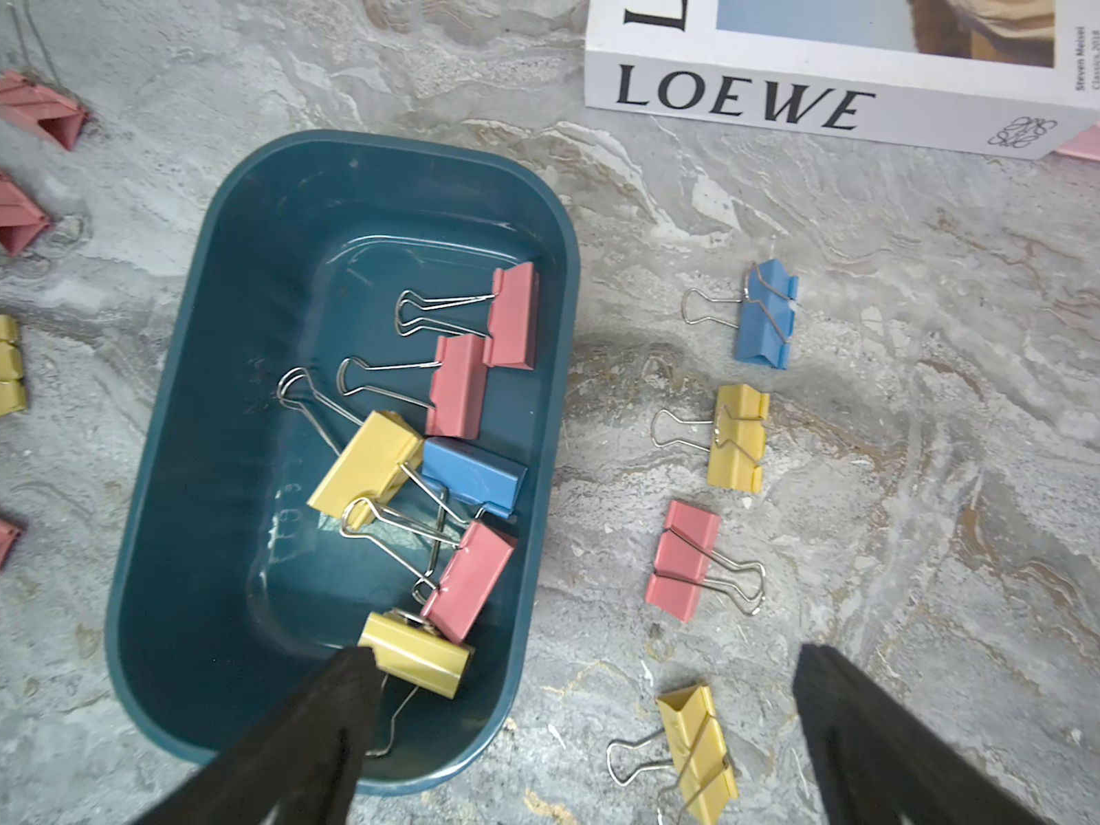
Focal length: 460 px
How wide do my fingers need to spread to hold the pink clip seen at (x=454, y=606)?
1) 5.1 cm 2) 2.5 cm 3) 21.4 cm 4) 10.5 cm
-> 2
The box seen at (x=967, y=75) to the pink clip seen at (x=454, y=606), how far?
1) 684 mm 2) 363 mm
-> 2
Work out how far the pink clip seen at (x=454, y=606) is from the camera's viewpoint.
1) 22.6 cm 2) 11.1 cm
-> 1
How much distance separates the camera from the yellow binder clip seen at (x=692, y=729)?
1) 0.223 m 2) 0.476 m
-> 1
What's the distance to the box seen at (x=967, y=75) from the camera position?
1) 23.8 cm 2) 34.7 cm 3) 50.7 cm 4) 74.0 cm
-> 1
